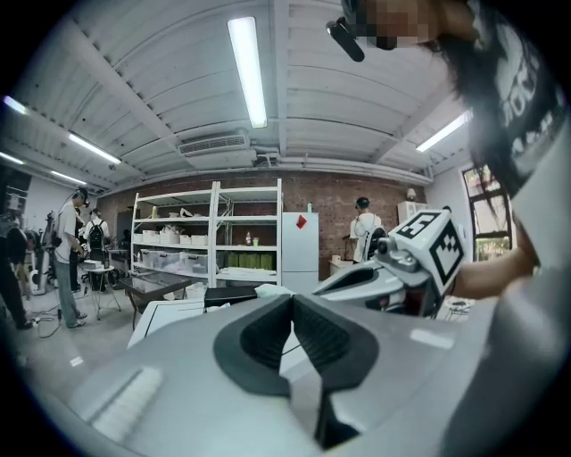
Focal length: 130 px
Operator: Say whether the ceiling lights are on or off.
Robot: They are on.
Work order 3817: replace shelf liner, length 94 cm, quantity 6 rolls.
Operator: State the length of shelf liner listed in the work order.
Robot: 94 cm
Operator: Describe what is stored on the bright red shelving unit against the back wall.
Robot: The shelving unit against the back wall is white, not red, and it holds containers and other items.
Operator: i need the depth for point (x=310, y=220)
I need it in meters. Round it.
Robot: ~2.0 metres.
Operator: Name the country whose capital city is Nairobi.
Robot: Nairobi is the capital of Kenya.
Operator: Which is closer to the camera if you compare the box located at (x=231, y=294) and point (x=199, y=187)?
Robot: The box located at (x=231, y=294).
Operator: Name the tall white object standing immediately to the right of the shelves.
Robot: It looks like a refrigerator.
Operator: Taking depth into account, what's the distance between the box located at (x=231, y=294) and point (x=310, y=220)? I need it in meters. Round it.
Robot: ~1.6 metres.
